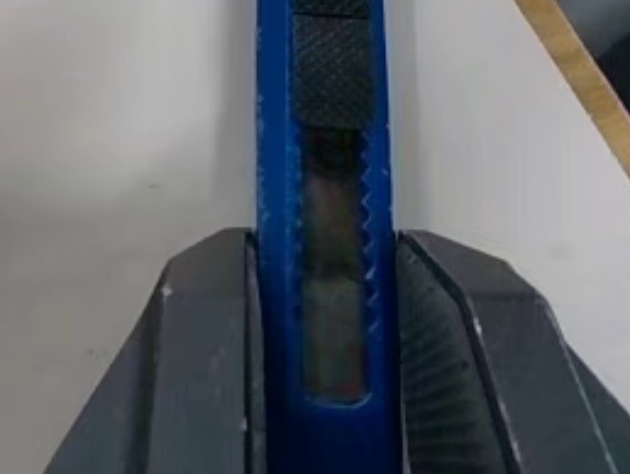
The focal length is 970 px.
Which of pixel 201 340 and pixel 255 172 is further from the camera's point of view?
pixel 255 172

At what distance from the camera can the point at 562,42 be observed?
0.403 ft

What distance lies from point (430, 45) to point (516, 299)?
0.050 meters

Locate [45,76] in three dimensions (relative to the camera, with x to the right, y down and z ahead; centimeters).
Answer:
(-3.1, -1.9, 10.8)

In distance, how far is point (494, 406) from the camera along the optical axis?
70 millimetres

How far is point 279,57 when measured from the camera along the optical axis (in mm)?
105

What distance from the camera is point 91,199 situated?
0.103 metres

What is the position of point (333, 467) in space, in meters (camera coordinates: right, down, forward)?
(0.002, 0.022, 0.091)

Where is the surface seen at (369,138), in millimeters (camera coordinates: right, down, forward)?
(6, -11, 103)

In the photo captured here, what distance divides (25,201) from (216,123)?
0.023 m

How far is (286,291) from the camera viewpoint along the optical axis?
0.095 meters

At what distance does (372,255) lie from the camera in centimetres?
9.8

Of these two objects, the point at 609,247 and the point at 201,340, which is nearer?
the point at 201,340

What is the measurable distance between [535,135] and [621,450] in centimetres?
5.5

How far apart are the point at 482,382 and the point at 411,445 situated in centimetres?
2.1

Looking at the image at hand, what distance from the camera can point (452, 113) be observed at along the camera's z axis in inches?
4.54

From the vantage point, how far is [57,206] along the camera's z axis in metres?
0.102

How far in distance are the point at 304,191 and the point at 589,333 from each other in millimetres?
36

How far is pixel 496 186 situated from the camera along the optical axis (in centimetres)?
11.2

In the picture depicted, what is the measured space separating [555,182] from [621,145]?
0.43 inches
